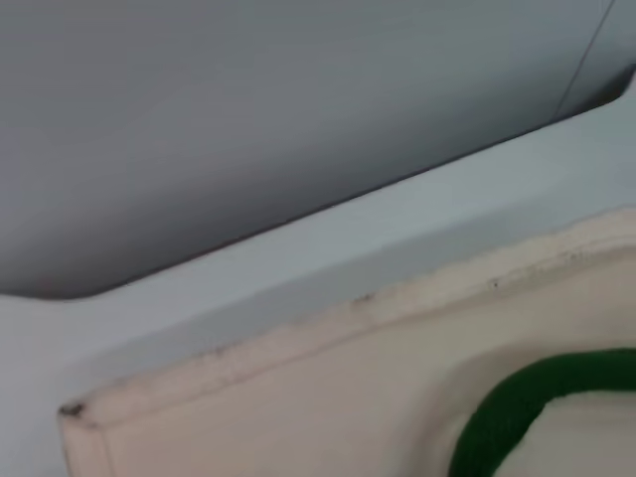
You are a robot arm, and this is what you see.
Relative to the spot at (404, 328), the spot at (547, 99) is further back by 15.7 centimeters.
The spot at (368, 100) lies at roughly 29.9 centimeters from the camera.
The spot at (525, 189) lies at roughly 31.7 centimeters from the camera.
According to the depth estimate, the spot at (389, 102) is 30.8 centimeters from the camera.
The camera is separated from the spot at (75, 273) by 30.6 centimeters.
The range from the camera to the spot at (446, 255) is 29.4 centimeters.
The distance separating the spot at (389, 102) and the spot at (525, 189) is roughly 8.4 centimeters.
